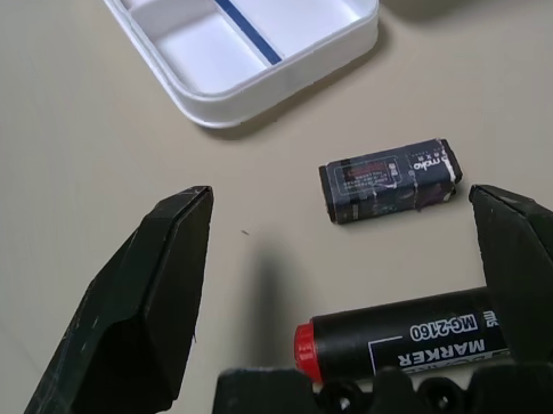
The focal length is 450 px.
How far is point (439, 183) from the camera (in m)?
0.136
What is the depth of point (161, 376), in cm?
8.4
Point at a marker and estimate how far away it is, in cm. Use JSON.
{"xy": [428, 334], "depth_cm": 11.4}
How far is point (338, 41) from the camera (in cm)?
16.5
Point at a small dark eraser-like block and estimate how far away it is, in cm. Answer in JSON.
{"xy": [390, 178], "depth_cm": 13.7}
